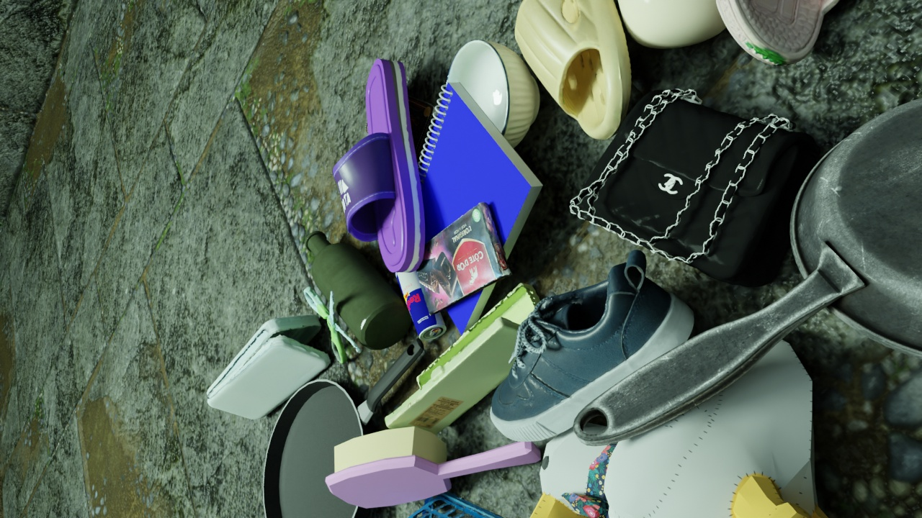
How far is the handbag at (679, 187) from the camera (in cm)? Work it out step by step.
Edge pixels: (597, 162), (788, 242)
Real span across the view ≈ 15.7 cm
Span in the image = sqrt((788 - 597)^2 + (242 - 162)^2) = 207 px
Focal length ≈ 660 px
Distance = focal length * real span / span in the image = 660 * 15.7 / 207 = 50.1 cm
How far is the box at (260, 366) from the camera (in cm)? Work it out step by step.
Edge pixels: (208, 405), (318, 318)
Real span across the view ≈ 20.0 cm
Span in the image = sqrt((318 - 208)^2 + (405 - 318)^2) = 140 px
Distance = focal length * real span / span in the image = 660 * 20.0 / 140 = 94.3 cm
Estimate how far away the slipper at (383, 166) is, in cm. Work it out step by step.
Edge pixels: (375, 60), (404, 271)
Real span across the view ≈ 24.4 cm
Span in the image = sqrt((404 - 375)^2 + (271 - 60)^2) = 213 px
Distance = focal length * real span / span in the image = 660 * 24.4 / 213 = 75.6 cm
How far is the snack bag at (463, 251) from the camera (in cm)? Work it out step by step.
Edge pixels: (418, 279), (498, 236)
Real span across the view ≈ 9.3 cm
Span in the image = sqrt((498 - 418)^2 + (279 - 236)^2) = 91 px
Distance = focal length * real span / span in the image = 660 * 9.3 / 91 = 67.5 cm
